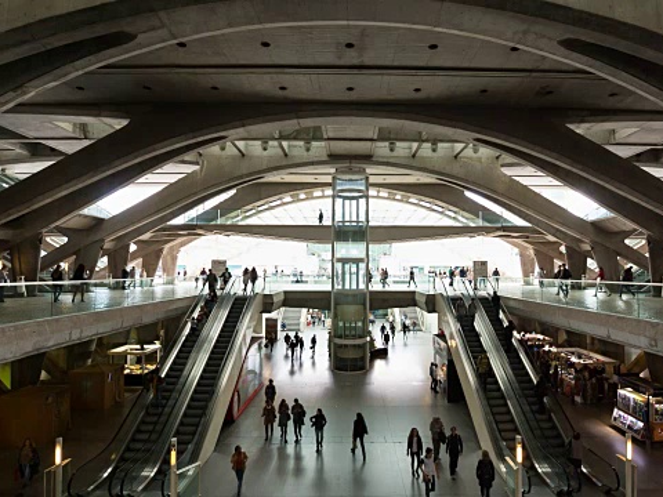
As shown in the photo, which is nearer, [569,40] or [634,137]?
[569,40]

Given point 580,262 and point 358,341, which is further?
point 580,262

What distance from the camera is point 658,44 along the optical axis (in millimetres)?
7117

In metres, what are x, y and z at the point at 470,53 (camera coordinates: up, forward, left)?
(4.48, 11.58, -3.19)

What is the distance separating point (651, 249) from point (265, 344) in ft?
68.9

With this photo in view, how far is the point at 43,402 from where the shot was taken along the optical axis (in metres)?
14.1

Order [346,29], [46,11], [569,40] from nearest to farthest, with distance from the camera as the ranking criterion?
[46,11]
[569,40]
[346,29]

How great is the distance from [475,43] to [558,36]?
3.44m

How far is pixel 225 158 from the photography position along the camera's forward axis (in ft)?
78.3

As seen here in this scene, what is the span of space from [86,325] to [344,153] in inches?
596

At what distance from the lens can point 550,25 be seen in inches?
291

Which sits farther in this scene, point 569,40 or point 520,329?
point 520,329

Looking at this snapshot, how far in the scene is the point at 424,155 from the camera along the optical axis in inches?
940

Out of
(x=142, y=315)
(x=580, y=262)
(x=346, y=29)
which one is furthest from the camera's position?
(x=580, y=262)

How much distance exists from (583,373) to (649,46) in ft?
45.8

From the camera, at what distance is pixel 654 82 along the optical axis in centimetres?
886

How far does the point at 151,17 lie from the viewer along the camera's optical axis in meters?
7.68

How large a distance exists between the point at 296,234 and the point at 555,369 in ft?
62.9

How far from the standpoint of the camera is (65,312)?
10935 mm

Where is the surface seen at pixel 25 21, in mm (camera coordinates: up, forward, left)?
(3069, 7071, 4123)

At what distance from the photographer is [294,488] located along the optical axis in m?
10.5

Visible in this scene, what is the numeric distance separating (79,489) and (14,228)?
36.9ft

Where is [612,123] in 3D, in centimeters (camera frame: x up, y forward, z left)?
(371, 1481, -834)
